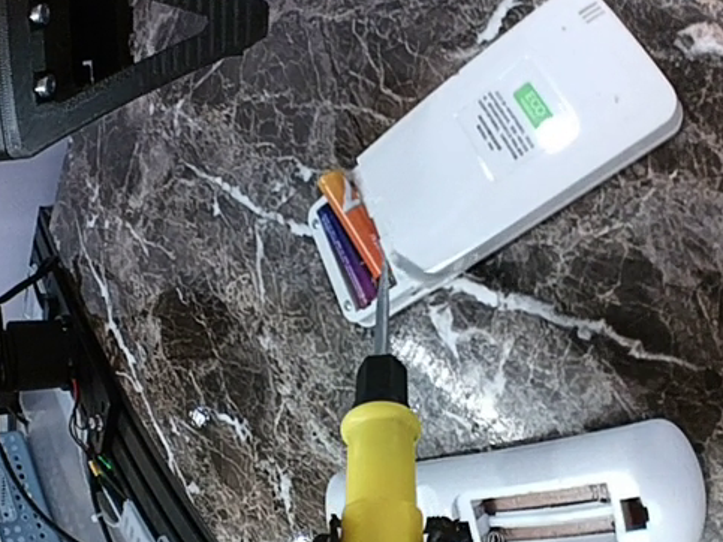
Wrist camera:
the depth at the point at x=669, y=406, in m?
0.127 metres

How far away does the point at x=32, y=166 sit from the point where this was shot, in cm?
50.5 centimetres

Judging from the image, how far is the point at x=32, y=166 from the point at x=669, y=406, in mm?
626 millimetres

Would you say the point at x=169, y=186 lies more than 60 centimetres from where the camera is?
no

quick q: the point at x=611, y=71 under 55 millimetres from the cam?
no

